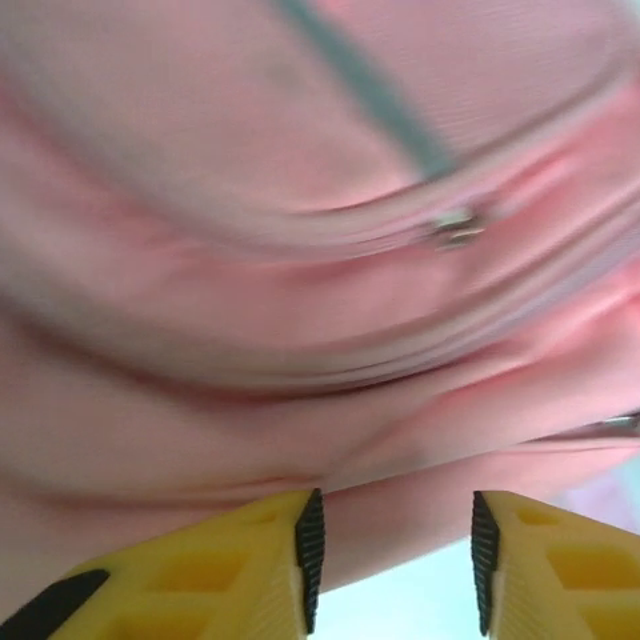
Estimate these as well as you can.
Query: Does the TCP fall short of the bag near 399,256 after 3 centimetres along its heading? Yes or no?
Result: Yes.
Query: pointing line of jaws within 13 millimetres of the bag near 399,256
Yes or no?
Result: No.
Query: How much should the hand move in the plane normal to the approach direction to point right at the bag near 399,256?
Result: Right: 0.1 centimetres; up: 3.1 centimetres.
